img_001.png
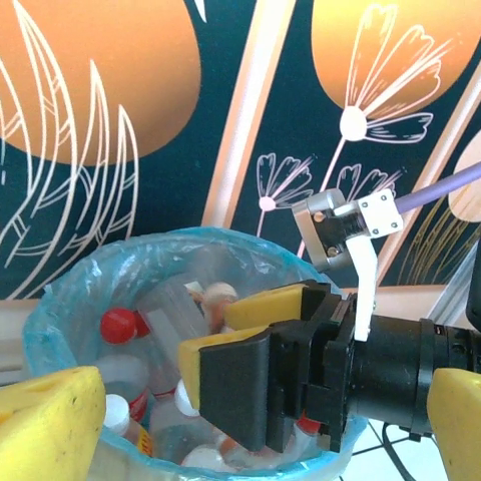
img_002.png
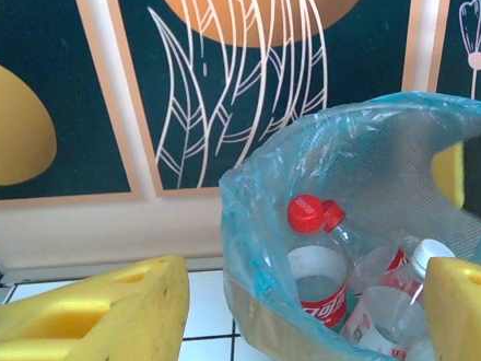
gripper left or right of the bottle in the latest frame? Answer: left
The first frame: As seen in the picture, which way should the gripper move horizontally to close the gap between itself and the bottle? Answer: left
